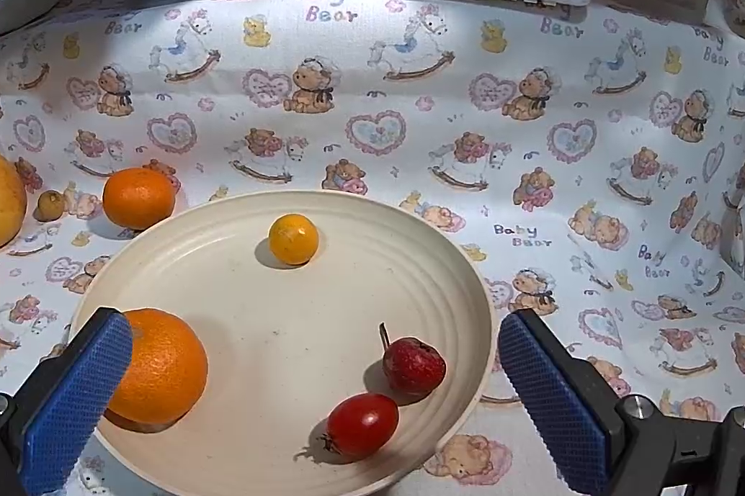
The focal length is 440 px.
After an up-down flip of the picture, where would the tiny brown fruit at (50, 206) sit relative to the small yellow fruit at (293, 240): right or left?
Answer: Left
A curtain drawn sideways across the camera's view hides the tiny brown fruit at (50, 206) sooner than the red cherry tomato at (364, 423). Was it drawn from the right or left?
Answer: Left
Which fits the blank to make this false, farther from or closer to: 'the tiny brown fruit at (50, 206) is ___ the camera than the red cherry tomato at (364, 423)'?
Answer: Closer to
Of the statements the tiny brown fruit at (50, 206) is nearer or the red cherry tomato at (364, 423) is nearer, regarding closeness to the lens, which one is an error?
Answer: The tiny brown fruit is nearer
